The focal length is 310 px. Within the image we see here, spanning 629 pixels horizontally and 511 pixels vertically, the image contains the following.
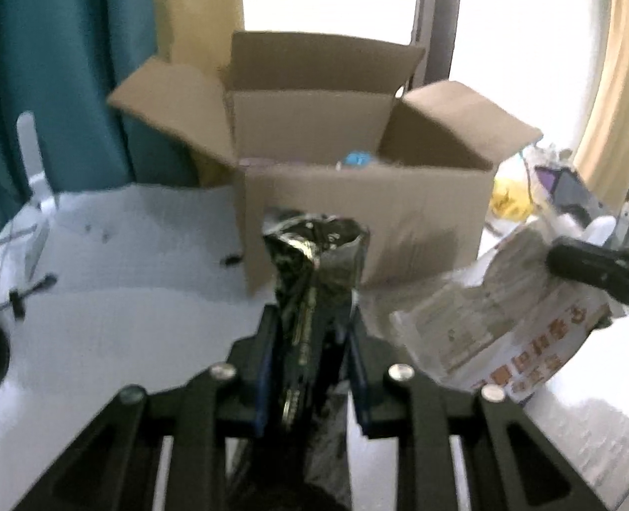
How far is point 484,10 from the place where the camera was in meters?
0.405

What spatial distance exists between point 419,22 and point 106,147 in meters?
0.578

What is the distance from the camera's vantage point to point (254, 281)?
25.0 centimetres

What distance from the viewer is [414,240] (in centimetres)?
27.7

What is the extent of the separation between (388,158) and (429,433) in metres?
0.471

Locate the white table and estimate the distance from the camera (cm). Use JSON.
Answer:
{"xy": [113, 277], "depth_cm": 27.3}

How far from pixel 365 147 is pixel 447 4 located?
13.12 inches

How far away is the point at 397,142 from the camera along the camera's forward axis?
44.7 cm

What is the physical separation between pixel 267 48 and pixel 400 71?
0.198 metres

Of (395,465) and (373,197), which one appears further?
(373,197)

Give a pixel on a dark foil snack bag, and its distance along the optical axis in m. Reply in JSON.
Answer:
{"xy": [312, 267], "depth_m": 0.113}

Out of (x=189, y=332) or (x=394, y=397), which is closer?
(x=394, y=397)

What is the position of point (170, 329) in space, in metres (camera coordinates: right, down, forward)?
(-0.125, 0.066, 0.241)

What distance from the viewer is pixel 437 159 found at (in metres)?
0.369

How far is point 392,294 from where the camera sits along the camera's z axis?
281mm

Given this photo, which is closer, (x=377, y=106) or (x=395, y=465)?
(x=395, y=465)

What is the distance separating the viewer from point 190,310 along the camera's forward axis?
26.0 centimetres

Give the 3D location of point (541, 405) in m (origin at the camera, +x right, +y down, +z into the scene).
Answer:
(0.214, 0.144, 0.202)

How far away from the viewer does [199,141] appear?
199 mm
